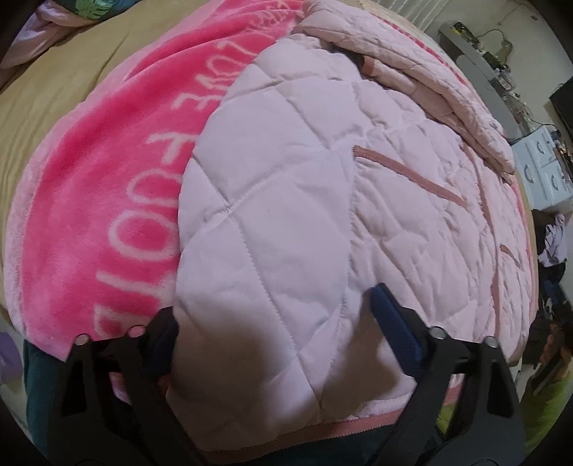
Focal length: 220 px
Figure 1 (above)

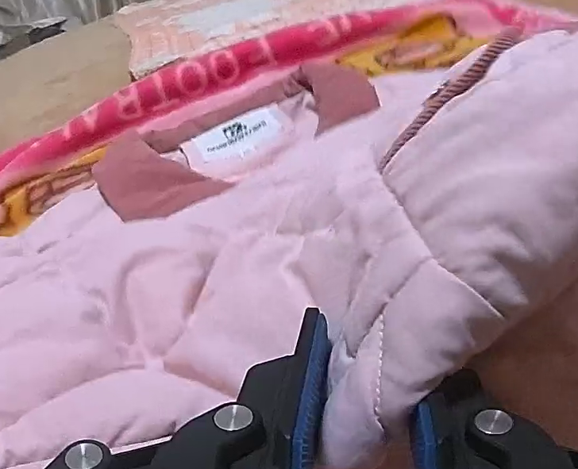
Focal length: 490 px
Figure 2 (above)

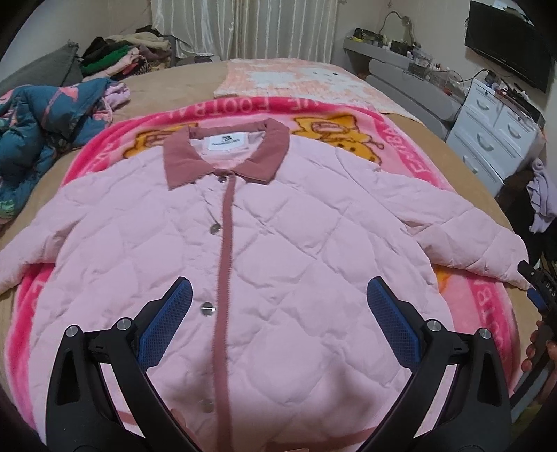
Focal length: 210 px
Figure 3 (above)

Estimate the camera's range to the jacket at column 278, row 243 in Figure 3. About 243 mm from the camera.
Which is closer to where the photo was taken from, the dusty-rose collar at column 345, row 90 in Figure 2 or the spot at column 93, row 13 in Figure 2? the dusty-rose collar at column 345, row 90 in Figure 2
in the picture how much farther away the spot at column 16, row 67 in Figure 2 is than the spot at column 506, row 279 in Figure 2 It's 1043 mm farther away.
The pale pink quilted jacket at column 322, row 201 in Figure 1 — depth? Approximately 105 mm.
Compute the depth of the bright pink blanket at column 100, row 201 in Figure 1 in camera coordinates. 104 mm or so.
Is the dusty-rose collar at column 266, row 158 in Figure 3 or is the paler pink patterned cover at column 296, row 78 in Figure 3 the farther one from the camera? The paler pink patterned cover, it's more distant.
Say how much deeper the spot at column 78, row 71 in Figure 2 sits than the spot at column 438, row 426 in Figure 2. Approximately 791 mm.
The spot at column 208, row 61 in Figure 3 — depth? Close to 1728 mm.
